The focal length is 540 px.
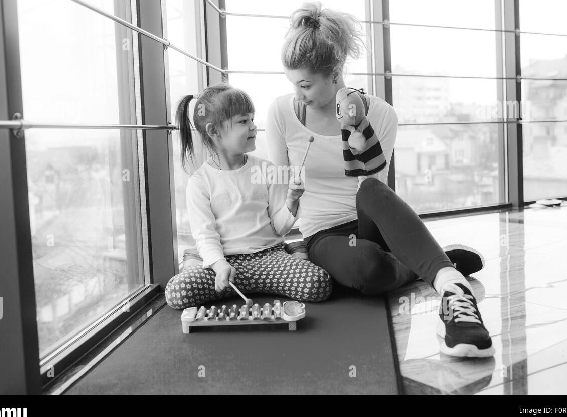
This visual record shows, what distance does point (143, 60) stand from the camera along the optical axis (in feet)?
5.52

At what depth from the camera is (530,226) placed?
2.79m

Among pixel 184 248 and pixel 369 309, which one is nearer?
pixel 369 309

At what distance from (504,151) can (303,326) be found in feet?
8.88

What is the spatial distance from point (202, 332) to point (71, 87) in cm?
70

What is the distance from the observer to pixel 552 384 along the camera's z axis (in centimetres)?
103

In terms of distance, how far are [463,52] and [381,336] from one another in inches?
103

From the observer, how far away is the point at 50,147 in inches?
46.9

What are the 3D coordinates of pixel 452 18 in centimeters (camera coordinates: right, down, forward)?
(105, -118, 334)

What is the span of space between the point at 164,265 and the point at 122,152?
41cm

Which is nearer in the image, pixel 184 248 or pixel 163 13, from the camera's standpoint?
pixel 163 13

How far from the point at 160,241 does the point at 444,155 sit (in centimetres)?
221

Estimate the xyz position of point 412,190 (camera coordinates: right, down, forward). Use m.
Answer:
(0.78, -0.11, 3.25)

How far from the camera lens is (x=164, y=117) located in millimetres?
1700

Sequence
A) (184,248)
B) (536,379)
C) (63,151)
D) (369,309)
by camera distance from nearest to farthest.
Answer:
1. (536,379)
2. (63,151)
3. (369,309)
4. (184,248)

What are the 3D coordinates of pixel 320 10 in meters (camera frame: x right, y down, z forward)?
(0.12, -0.62, 1.69)

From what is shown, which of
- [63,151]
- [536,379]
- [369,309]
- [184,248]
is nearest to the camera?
[536,379]

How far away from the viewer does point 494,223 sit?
9.77 feet

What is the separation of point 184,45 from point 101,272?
3.57ft

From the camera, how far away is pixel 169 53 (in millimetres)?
1882

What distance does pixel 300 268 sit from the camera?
1615mm

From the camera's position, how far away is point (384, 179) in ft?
5.70

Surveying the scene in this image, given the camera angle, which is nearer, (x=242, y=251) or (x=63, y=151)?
(x=63, y=151)
